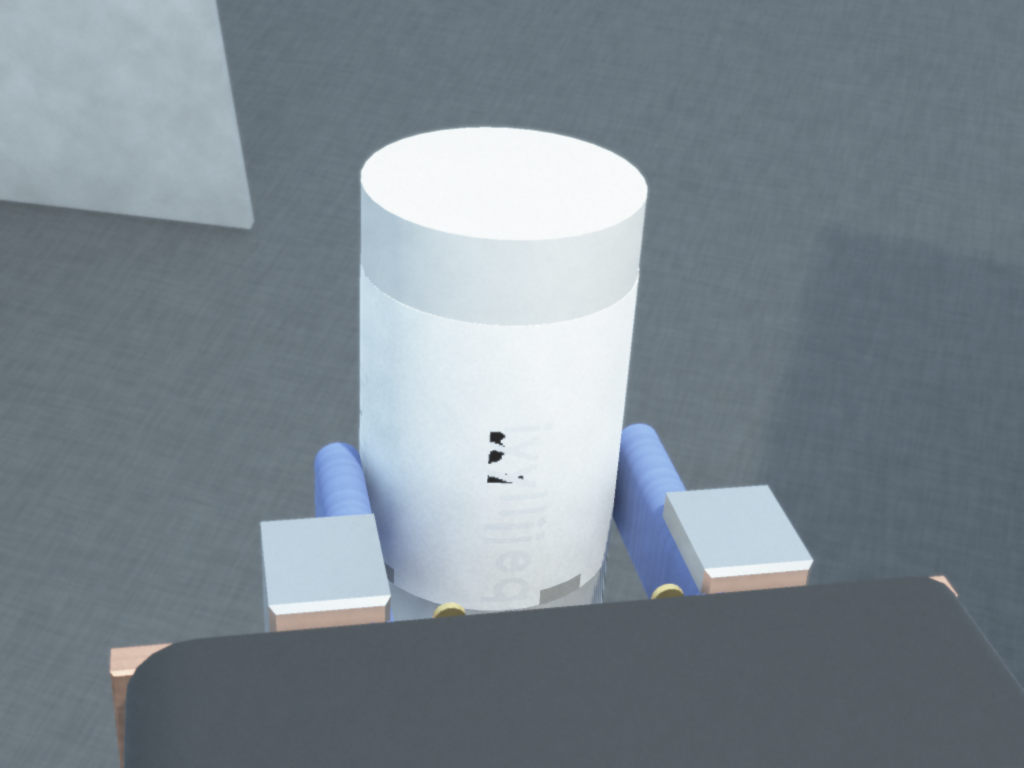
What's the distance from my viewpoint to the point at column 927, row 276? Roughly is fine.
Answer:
It's 1.6 metres away.
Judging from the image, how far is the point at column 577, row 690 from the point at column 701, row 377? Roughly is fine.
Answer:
approx 1.3 metres
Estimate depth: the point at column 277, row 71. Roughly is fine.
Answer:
1.9 metres, roughly.
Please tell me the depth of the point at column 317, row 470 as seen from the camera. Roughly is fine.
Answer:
0.3 metres, roughly.
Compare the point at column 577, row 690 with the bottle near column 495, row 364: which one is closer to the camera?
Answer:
It looks like the point at column 577, row 690 is nearer.
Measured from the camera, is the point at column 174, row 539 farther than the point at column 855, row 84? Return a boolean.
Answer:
false
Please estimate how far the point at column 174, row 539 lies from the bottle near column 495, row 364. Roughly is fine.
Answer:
Roughly 1.2 metres.
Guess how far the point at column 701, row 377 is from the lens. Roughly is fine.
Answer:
That's 1.5 metres.
